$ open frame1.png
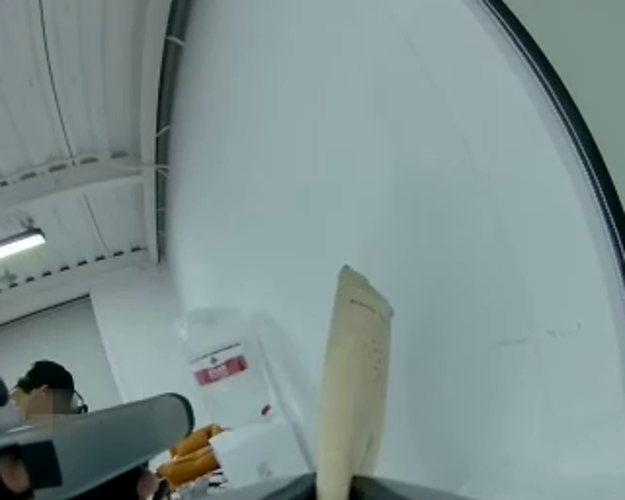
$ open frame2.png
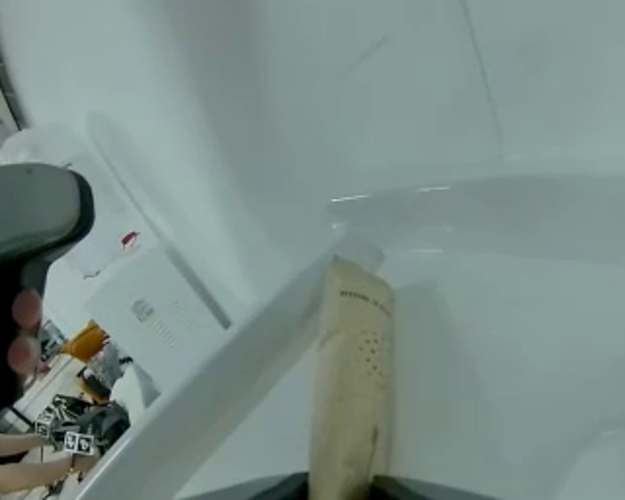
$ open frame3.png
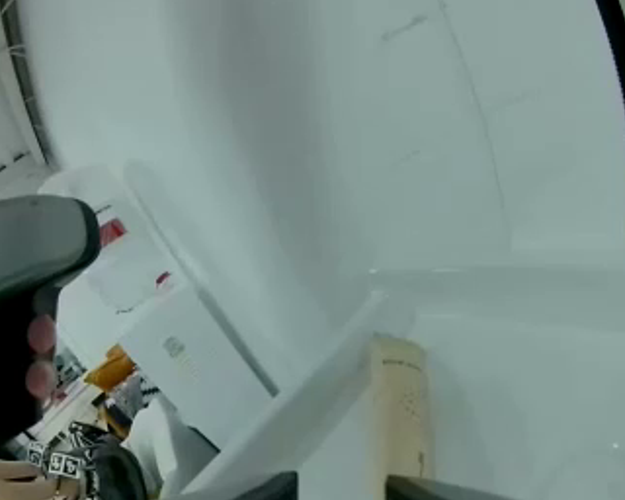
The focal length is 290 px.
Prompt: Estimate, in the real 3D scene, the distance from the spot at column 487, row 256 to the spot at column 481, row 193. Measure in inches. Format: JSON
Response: {"estimate_in": 2.1}

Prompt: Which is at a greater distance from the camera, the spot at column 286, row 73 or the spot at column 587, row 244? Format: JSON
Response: {"estimate": "spot at column 286, row 73"}

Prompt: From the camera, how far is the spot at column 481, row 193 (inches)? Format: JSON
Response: {"estimate_in": 8.6}

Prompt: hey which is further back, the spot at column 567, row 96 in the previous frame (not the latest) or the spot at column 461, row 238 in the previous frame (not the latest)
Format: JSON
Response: {"estimate": "spot at column 461, row 238 in the previous frame (not the latest)"}

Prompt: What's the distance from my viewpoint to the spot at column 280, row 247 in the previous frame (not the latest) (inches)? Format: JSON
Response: {"estimate_in": 17.0}

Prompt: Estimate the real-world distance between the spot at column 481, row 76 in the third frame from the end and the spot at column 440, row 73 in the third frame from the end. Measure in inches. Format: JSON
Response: {"estimate_in": 2.5}

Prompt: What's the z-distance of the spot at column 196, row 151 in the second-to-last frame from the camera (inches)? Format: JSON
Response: {"estimate_in": 17.4}

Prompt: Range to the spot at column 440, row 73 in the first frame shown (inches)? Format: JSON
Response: {"estimate_in": 14.5}

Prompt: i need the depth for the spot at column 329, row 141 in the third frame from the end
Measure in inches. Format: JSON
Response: {"estimate_in": 23.1}

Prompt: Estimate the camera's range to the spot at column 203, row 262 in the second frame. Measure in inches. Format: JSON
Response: {"estimate_in": 28.6}

